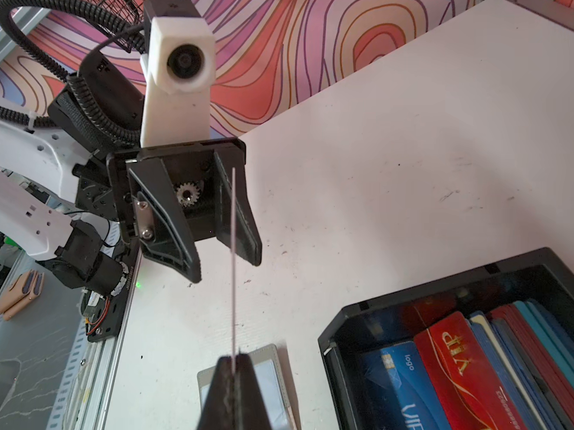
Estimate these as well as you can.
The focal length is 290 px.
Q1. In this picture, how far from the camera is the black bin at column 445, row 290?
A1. 9.6 inches.

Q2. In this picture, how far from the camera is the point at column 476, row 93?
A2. 17.2 inches.

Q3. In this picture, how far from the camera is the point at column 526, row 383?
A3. 9.1 inches.

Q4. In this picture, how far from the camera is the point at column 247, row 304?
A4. 15.4 inches.

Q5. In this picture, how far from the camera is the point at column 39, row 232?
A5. 14.3 inches.

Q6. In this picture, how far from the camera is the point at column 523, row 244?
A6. 12.4 inches.

